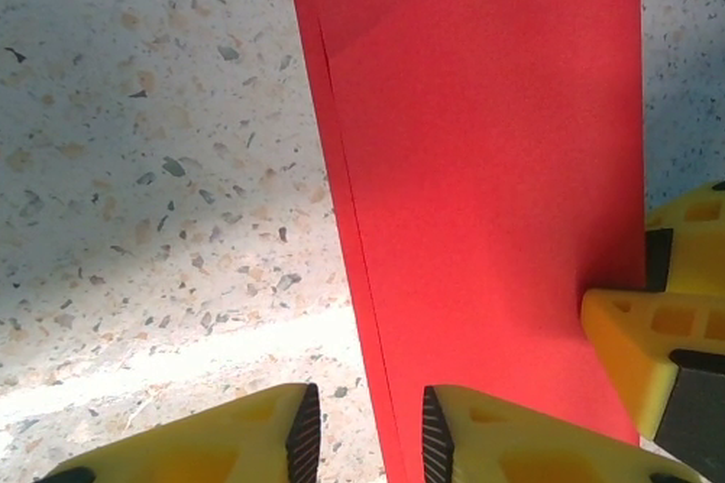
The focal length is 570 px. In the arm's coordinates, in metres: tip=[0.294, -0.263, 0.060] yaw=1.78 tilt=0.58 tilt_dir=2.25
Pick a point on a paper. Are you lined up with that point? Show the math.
Paper: pixel (494, 191)
Going straight down, the gripper lands at: (268, 308)
Error right in the image: about 0.064 m
Error up in the image: about 0.022 m
Image right, in the arm's axes = (cos(yaw), sin(yaw)) = (cos(1.78), sin(1.78)) = (-0.208, 0.978)
Image up, in the arm's axes = (-sin(yaw), cos(yaw)) = (-0.978, -0.208)
Move = error right * image right + error up * image up = 0.064 * (-0.208, 0.978) + 0.022 * (-0.978, -0.208) = (-0.035, 0.058) m
New position = tip + move = (0.294, -0.263) + (-0.035, 0.058) = (0.259, -0.205) m
Length of the move = sqrt((-0.035)^2 + 0.058^2) = 0.068 m
Lined up (within 0.02 m)? 0.068 >= 0.02, so no
